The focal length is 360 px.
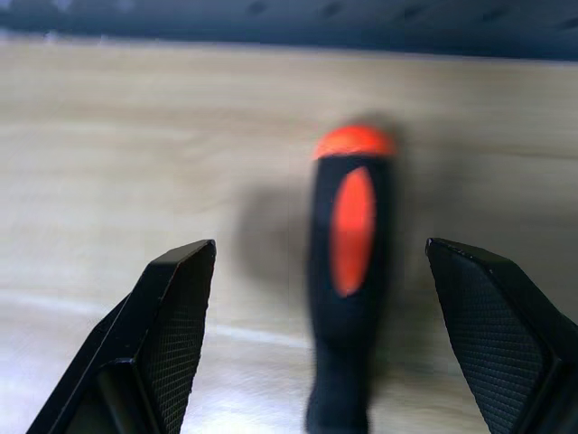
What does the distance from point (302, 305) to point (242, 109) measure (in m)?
0.073

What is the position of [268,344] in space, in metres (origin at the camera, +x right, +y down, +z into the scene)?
(-0.006, 0.040, 0.113)

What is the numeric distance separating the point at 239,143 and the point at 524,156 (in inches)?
3.75

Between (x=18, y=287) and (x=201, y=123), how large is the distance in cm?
9.3

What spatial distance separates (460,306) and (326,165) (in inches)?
2.08

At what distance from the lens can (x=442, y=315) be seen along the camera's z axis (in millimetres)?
100

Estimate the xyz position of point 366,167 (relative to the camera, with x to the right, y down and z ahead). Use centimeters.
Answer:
(2.3, -1.5, 10.3)

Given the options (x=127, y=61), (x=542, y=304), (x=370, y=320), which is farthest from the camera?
(x=127, y=61)

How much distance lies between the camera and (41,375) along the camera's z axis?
126mm

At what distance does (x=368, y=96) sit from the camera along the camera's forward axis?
4.80 inches

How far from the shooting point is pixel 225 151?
0.424 ft

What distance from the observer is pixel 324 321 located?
3.87 inches

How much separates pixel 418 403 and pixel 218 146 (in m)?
0.105

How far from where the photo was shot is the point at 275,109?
0.422 feet

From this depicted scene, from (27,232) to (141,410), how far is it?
4.33 inches

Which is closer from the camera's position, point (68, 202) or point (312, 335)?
point (312, 335)

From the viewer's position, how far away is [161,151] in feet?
0.437

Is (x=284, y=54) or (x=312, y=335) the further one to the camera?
(x=284, y=54)

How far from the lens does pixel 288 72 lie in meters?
0.130

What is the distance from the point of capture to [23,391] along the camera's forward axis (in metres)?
0.126

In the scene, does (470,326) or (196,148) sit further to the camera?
(196,148)

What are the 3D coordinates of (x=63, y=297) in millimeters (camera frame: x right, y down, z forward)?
(-82, 29, 129)

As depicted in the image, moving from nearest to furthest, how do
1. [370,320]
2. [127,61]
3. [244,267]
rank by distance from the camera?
[370,320], [244,267], [127,61]
